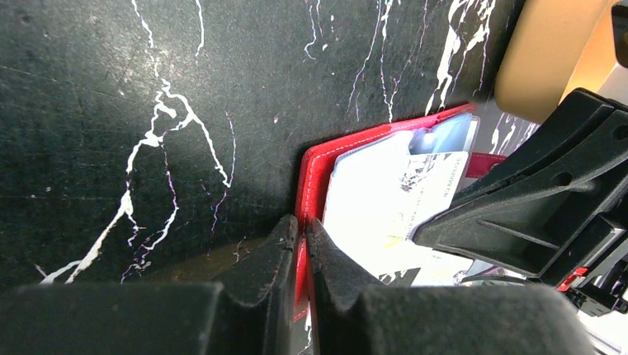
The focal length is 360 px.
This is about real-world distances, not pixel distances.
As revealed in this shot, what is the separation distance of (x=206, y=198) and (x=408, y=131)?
11.3 cm

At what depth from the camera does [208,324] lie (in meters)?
0.04

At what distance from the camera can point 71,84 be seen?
7.2 cm

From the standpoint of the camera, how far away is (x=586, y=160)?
0.18m

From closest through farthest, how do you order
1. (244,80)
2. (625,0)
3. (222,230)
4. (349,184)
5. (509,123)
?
1. (244,80)
2. (222,230)
3. (349,184)
4. (625,0)
5. (509,123)

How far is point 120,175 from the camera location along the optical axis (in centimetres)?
8.8

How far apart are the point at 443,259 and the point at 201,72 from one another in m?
0.35

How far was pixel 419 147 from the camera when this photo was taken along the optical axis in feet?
0.63

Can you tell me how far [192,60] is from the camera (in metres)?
0.09

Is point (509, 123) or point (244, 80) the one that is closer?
point (244, 80)

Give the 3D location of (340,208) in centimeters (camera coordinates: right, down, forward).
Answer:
(1.1, 1.4, 15.7)

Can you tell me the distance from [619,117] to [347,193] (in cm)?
14.3

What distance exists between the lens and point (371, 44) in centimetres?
13.7

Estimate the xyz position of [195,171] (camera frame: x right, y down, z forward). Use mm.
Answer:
(-35, -2, 104)

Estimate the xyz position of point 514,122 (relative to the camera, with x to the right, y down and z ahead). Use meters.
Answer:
(0.191, -0.053, 0.343)

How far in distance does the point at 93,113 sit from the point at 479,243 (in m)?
0.21

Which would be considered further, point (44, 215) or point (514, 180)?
point (514, 180)

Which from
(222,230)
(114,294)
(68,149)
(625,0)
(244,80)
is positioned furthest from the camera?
(625,0)

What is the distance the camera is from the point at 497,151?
34.5cm

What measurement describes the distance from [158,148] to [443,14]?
14.0 cm

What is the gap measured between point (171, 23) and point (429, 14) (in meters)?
0.12

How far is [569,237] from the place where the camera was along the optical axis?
19.8cm

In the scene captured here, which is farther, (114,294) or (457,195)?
(457,195)
